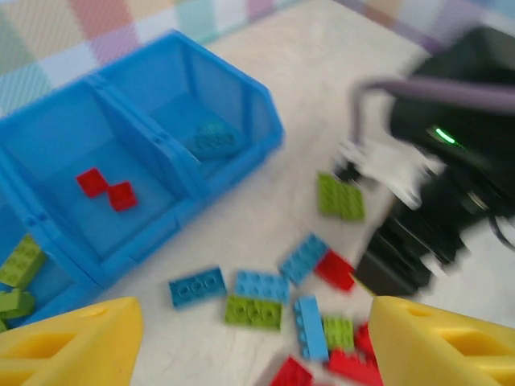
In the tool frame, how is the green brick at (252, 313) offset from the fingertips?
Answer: left by 1 mm / down by 205 mm / forward by 193 mm
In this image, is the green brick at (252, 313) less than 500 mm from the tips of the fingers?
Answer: yes
